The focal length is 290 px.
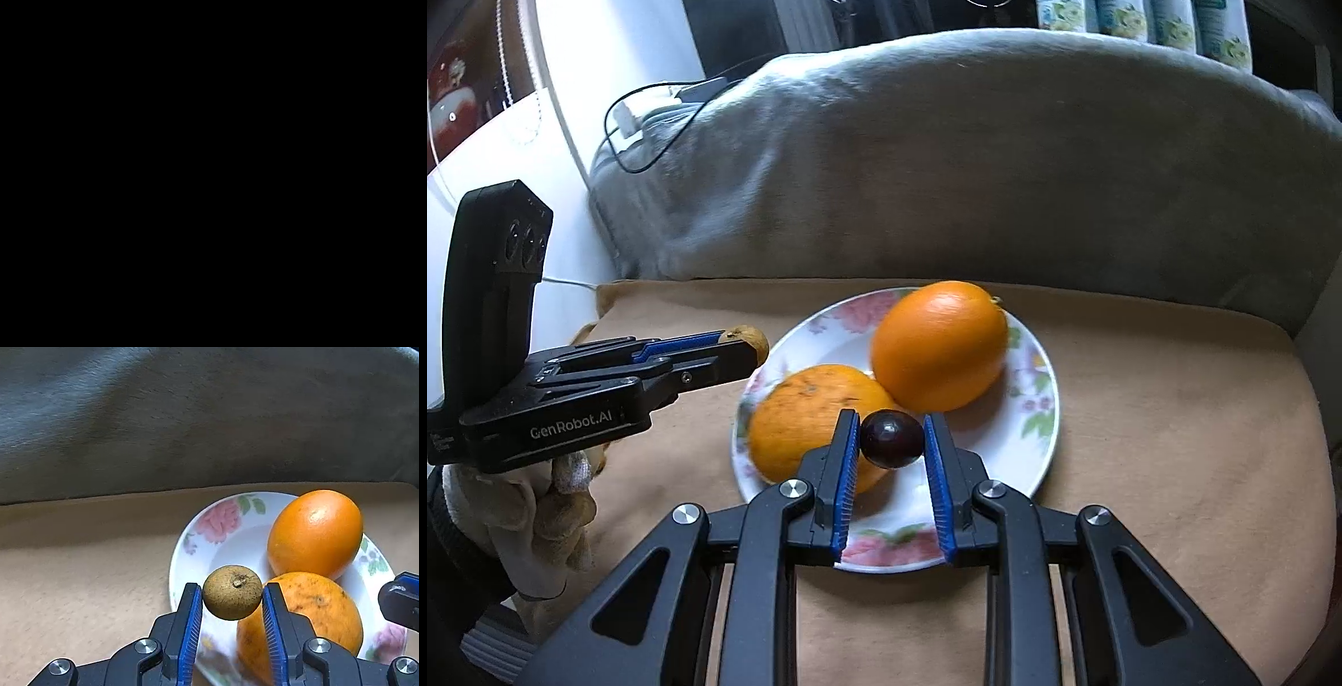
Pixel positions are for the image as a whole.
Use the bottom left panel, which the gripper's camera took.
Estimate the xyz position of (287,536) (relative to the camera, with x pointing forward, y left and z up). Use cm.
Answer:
(18.3, -5.1, -1.3)

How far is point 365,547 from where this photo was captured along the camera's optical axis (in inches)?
8.71

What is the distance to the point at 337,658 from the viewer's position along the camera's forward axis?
69 mm

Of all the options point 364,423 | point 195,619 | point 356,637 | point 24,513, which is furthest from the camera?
point 364,423

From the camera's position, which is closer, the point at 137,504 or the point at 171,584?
the point at 171,584

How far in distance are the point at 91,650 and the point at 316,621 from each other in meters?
0.128

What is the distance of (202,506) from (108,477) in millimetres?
78

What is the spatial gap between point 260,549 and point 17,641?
186 millimetres

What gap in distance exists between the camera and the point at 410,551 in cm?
26.7

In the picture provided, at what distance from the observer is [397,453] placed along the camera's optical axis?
0.294 m

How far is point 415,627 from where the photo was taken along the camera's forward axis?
0.113 metres

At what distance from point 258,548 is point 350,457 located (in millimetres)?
151

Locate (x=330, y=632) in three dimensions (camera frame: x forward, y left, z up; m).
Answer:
(0.124, -0.058, -0.057)

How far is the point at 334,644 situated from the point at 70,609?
0.155 metres

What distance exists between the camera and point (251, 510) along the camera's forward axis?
229 mm

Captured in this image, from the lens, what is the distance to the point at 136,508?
0.215m

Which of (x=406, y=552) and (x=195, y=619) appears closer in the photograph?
(x=195, y=619)

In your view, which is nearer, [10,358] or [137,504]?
[10,358]

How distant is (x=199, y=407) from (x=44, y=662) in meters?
0.185

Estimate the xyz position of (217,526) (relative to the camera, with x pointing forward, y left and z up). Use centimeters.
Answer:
(20.9, -0.6, -0.7)

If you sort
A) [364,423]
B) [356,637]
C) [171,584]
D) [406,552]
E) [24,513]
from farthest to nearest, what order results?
1. [406,552]
2. [364,423]
3. [24,513]
4. [171,584]
5. [356,637]

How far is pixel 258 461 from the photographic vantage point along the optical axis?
235 mm

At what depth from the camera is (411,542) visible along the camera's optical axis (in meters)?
0.278
